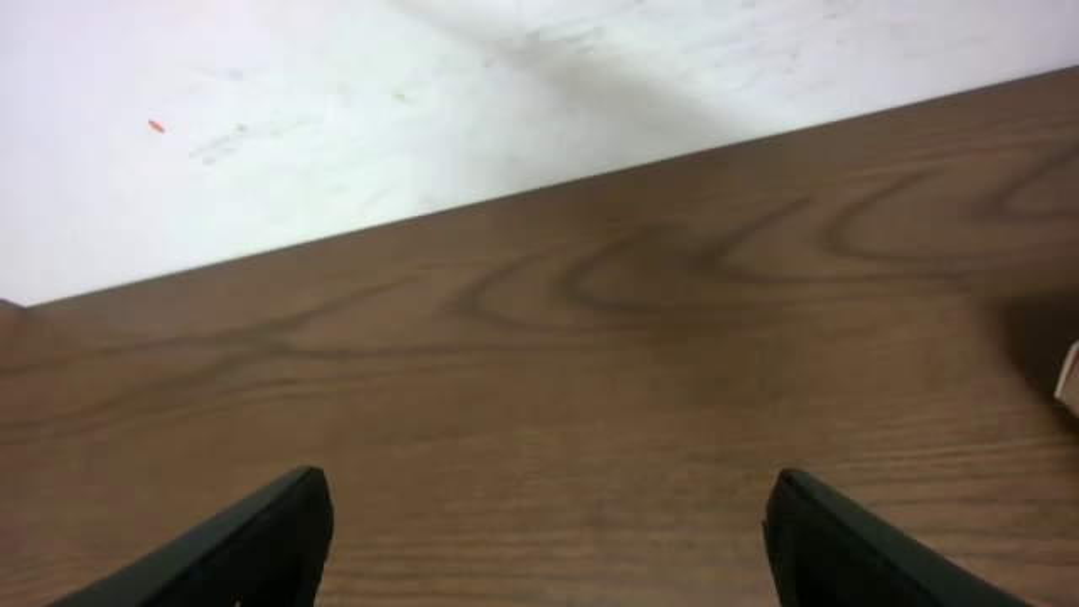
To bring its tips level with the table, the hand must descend 11.6 in.
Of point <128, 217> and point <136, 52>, point <136, 52> is higher.
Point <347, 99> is 5.7 in above the table.
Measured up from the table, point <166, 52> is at 8.4 in.
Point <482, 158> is 2.1 in above the table.
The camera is 15.5 in above the table.
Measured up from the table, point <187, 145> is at 5.7 in.
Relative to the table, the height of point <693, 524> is 0.0 in.
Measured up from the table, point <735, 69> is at 3.1 in.
